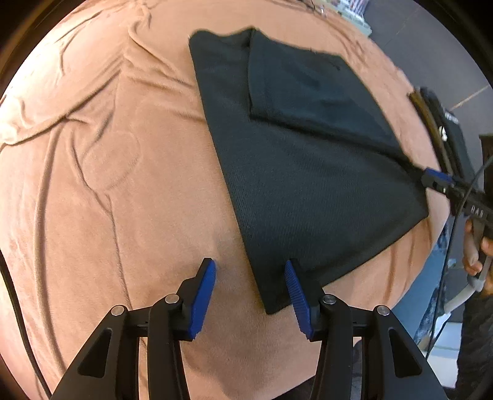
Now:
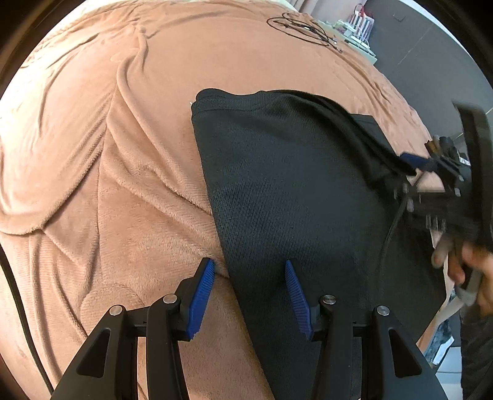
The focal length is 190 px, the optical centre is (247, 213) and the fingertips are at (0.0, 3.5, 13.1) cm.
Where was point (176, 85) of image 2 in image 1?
[176, 33]
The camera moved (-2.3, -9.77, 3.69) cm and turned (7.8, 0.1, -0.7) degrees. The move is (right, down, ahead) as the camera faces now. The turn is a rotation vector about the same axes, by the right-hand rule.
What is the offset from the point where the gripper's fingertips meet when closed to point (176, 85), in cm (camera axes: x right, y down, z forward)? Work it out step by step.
In image 1: (176, 33)
Lens distortion: too large to triangulate
Estimated depth ≈ 16.2 cm
Right of the camera ≈ -7.7 cm
Down from the camera ≈ -14.1 cm
Offset = (right, down, depth) - fingertips = (-7.7, -14.1, 16.2) - (0.0, 3.5, 13.1) = (-7.7, -17.6, 3.1) cm
Is that point where the fingertips would close? no
